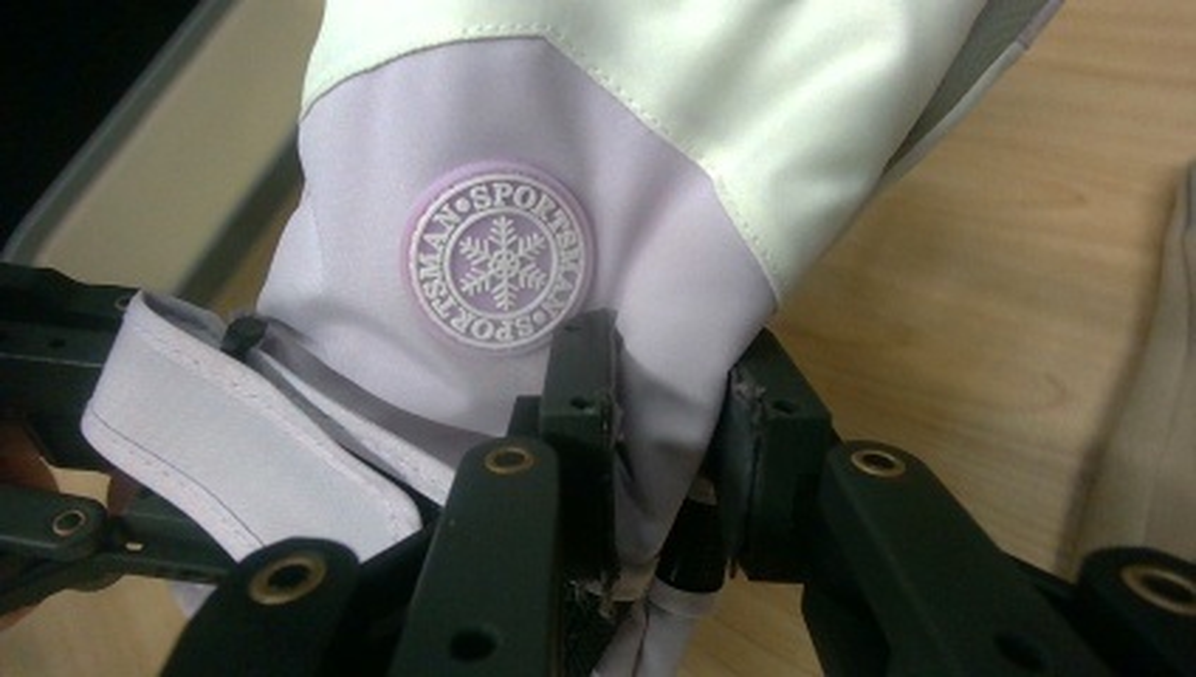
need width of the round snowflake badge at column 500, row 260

Side to side, the width of the round snowflake badge at column 500, row 260 is about 2.3 cm.

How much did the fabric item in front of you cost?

I can't tell from the image.

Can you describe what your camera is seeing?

Dark gripper jaws are holding a pale lavender and whitish fabric item with a round badge and a strap, above a wood-grain surface.

